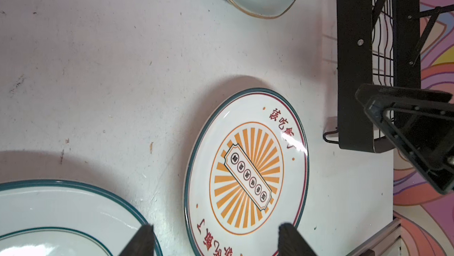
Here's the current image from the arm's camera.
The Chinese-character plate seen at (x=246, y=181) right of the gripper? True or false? True
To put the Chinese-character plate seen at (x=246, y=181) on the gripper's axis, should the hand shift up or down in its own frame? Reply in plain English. In the end effector's frame, pointing straight at the Chinese-character plate seen at (x=246, y=181) requires the gripper to move down.
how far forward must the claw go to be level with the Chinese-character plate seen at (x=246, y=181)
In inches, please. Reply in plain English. Depth-wise, along the approach, the Chinese-character plate seen at (x=246, y=181) lies in front of the fingers by 5.9 in.
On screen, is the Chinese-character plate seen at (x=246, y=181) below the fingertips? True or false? False.
